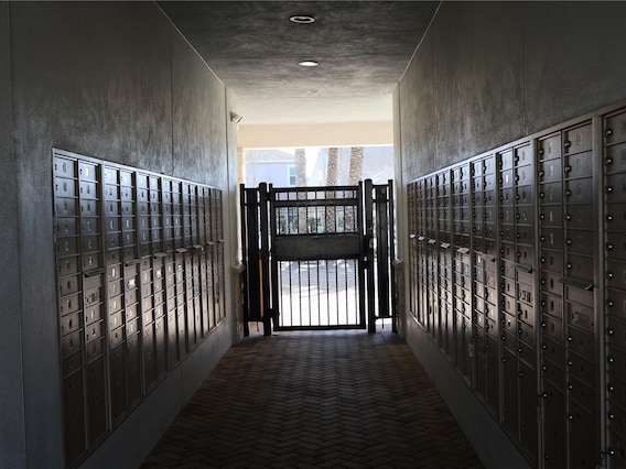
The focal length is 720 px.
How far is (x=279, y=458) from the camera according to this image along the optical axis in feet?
14.3

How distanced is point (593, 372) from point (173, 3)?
151 inches

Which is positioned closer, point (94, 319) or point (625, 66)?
point (625, 66)

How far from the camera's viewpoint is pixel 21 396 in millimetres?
2579

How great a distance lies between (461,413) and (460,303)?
78 centimetres

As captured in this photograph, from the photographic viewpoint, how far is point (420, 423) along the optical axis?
502cm

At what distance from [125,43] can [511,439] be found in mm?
2980

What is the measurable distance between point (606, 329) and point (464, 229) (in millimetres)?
2220

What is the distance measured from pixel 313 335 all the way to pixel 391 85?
3165 mm

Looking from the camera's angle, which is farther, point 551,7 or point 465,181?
point 465,181

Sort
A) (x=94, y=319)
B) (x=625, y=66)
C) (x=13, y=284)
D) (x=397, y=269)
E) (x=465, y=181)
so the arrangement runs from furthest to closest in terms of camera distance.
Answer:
(x=397, y=269)
(x=465, y=181)
(x=94, y=319)
(x=13, y=284)
(x=625, y=66)

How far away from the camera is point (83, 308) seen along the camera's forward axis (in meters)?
3.28

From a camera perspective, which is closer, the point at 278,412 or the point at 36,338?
the point at 36,338

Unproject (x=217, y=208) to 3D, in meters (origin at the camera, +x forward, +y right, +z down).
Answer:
(7.52, -0.99, -0.27)

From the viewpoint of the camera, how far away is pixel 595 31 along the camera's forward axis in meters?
2.25

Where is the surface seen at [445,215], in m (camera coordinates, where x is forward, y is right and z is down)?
(5.09, 0.94, -0.14)

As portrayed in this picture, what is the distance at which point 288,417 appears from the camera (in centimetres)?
525

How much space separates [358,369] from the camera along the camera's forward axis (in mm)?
6877

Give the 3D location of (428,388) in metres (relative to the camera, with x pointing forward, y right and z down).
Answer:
(6.03, 0.97, 1.29)

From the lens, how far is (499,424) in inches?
144

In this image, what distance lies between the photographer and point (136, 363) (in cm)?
423

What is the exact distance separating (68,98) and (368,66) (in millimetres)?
4503

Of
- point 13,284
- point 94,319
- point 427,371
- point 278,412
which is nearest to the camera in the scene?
point 13,284
